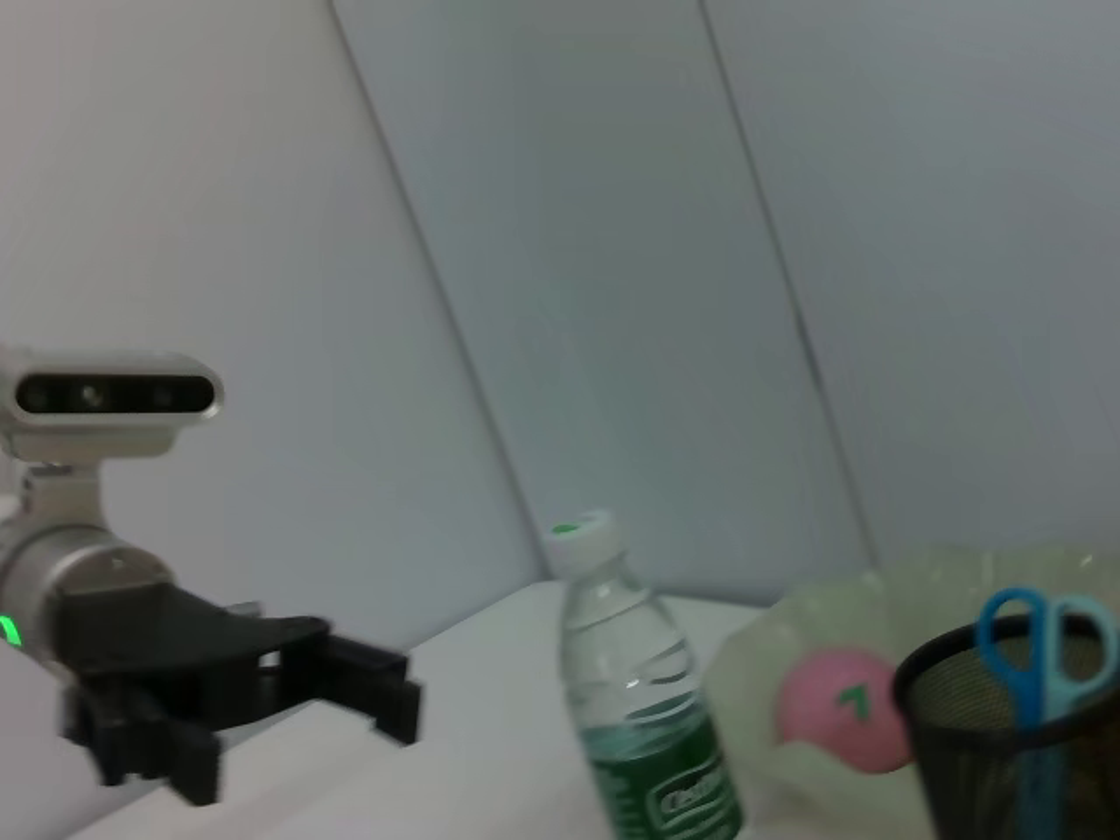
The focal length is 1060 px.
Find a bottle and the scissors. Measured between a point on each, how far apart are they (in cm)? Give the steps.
Bottle: at (627, 665), depth ≈ 44.2 cm
Scissors: at (1047, 695), depth ≈ 37.1 cm
Difference across the image ≈ 14.2 cm
Depth difference = 44.2 − 37.1 = 7.1 cm
Total distance = √(difference across the image² + depth difference²) = √(14.2² + 7.1²) = 15.9 cm
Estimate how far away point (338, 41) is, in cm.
94.5
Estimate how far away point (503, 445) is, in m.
1.006
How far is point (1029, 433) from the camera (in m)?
0.554
